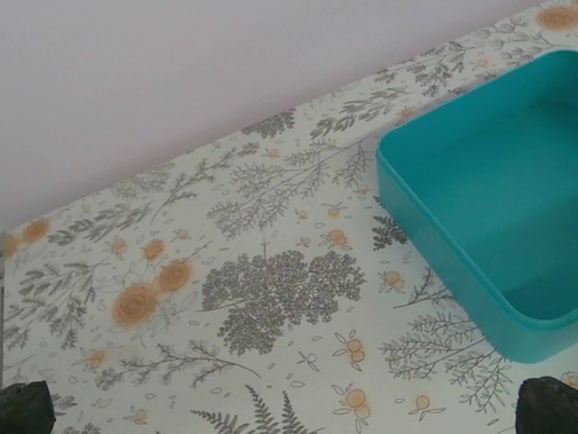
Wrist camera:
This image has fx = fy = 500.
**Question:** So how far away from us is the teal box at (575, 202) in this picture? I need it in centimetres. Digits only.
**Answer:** 38

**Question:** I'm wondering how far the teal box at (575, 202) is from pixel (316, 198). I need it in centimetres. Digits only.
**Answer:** 20

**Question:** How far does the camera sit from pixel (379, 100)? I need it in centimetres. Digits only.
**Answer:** 49

